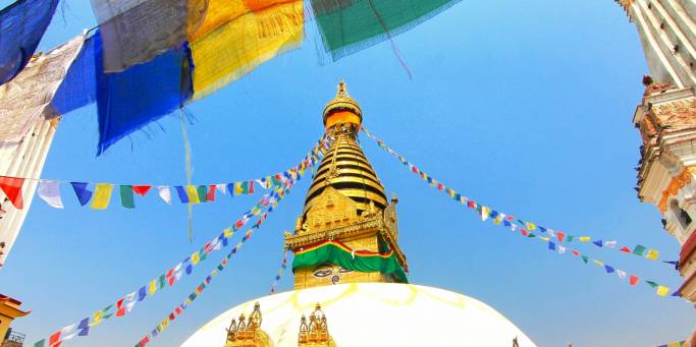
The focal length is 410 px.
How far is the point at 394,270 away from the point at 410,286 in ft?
17.2

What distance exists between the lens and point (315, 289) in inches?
374

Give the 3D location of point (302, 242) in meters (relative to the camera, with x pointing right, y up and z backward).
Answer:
(-1.72, -2.60, -15.29)

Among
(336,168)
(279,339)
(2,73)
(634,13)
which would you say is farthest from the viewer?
(336,168)

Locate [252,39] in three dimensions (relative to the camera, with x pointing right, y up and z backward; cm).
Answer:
(-80, 112, -340)

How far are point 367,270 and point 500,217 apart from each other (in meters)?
4.70

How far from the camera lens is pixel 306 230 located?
16.0 m

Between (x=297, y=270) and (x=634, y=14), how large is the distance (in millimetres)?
13167

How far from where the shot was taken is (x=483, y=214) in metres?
12.7

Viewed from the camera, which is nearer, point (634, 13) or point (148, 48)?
point (148, 48)

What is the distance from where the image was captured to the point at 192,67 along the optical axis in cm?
335

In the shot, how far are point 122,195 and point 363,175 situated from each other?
13.3 m

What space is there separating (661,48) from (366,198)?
35.8ft

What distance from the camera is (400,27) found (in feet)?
10.3

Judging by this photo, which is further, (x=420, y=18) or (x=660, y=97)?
(x=660, y=97)

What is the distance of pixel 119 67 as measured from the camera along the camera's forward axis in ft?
10.4

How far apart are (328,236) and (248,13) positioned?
12293mm

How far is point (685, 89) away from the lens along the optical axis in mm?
8734

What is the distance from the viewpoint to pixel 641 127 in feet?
30.4

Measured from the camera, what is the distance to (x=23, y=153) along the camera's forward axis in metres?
5.60

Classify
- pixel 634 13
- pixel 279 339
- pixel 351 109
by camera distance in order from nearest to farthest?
1. pixel 279 339
2. pixel 634 13
3. pixel 351 109

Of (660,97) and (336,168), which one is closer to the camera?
(660,97)

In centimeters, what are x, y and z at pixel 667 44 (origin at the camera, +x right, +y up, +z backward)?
(761, 308, -968)
